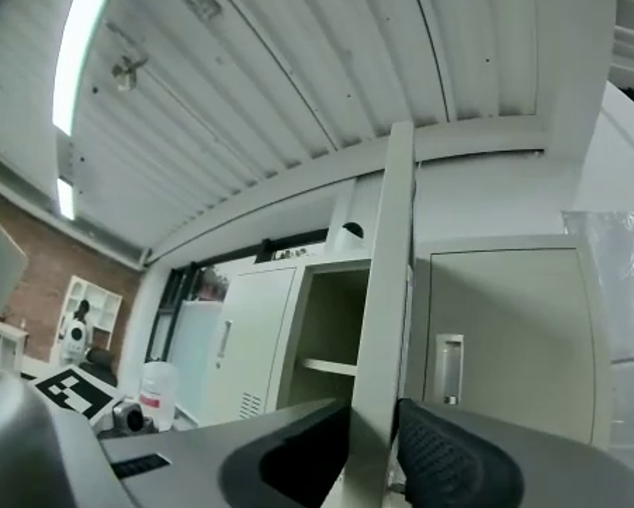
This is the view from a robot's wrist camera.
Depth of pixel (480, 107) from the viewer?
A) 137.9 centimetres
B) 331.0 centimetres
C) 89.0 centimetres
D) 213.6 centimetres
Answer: C) 89.0 centimetres
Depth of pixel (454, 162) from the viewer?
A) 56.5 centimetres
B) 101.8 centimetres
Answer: B) 101.8 centimetres
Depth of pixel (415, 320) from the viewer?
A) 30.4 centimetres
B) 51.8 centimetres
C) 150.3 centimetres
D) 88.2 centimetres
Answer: A) 30.4 centimetres
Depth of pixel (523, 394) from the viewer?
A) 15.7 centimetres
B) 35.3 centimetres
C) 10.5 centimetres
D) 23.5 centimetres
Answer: A) 15.7 centimetres
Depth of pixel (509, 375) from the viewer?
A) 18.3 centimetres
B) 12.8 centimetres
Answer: A) 18.3 centimetres
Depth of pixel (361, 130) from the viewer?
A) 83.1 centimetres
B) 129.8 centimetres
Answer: B) 129.8 centimetres
